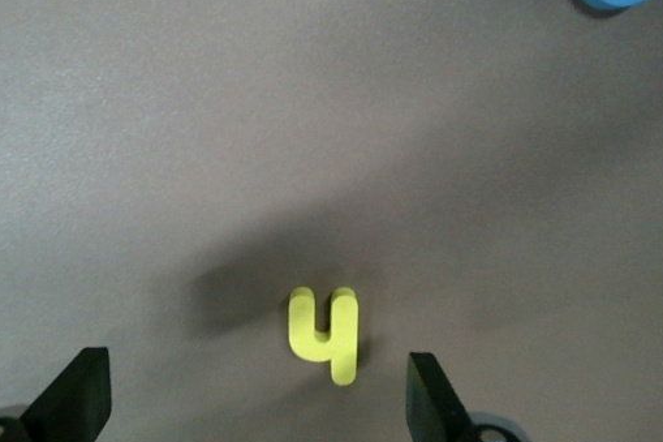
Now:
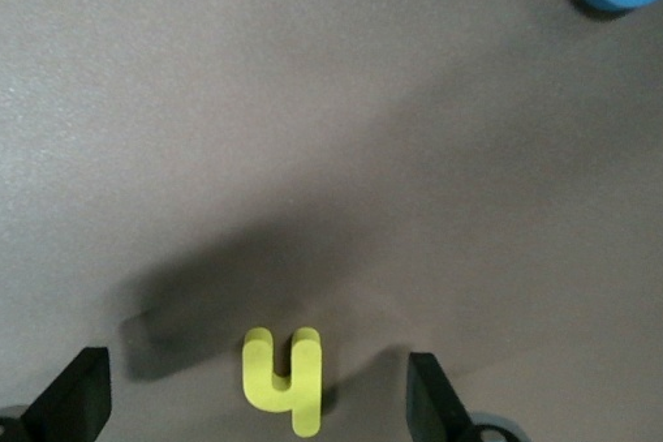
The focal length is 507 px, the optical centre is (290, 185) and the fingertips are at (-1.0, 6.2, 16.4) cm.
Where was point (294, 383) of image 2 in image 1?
[333, 336]
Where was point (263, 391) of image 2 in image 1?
[306, 343]
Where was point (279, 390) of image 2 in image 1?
[320, 342]
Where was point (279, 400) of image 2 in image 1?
[320, 351]
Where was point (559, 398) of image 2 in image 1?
[573, 356]
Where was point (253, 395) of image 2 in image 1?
[297, 346]
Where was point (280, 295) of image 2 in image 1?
[321, 260]
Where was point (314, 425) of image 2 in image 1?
[351, 374]
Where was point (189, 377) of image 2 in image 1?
[240, 332]
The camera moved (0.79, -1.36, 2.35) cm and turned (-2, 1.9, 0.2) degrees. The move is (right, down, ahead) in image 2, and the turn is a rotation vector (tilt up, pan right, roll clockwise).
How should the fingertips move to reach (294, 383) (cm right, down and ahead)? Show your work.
Same point in image 1: (333, 336)
Lens distortion: small
Without the rotation = (333, 336) rotated by (2, -1.9, -0.2) degrees = (316, 316)
Disparity in y = 316 - 383 = -67 px
Pixels from centre = 316 - 185 = 131 px
Depth = (focal length · move down - pixels from centre · move ahead) / disparity = (507 · (-1.36) - 131 · 2.35) / (-67) = (-689.52 - 307.85) / (-67) = -997.37 / (-67) = 14.9 cm
Right of the camera = (x - centre x) · depth / focal length = (294 - 290) · 14.9 / 507 = 0.1 cm
Down from the camera = (y - centre y) · depth / focal length = (383 - 185) · 14.9 / 507 = 5.8 cm
Offset = (right, down, depth) - fingertips = (0.1, 5.8, 14.9) - (-1.0, 6.2, 16.4) = (1.1, -0.4, -1.5) cm
Would closing now pinch that exact spot? yes
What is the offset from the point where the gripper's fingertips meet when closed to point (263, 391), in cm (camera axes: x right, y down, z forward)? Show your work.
Same point in image 1: (306, 343)
Lens distortion: small
Without the rotation = (306, 343) rotated by (2, -1.9, -0.2) degrees = (290, 324)
Disparity in y = 324 - 391 = -67 px
Pixels from centre = 324 - 185 = 139 px
Depth = (focal length · move down - pixels from centre · move ahead) / disparity = (507 · (-1.36) - 139 · 2.35) / (-67) = (-689.52 - 326.65) / (-67) = -1016.17 / (-67) = 15.2 cm
Right of the camera = (x - centre x) · depth / focal length = (263 - 290) · 15.2 / 507 = -0.8 cm
Down from the camera = (y - centre y) · depth / focal length = (391 - 185) · 15.2 / 507 = 6.2 cm
Offset = (right, down, depth) - fingertips = (-0.8, 6.2, 15.2) - (-1.0, 6.2, 16.4) = (0.2, 0.0, -1.2) cm
Would closing now pinch that exact spot? yes
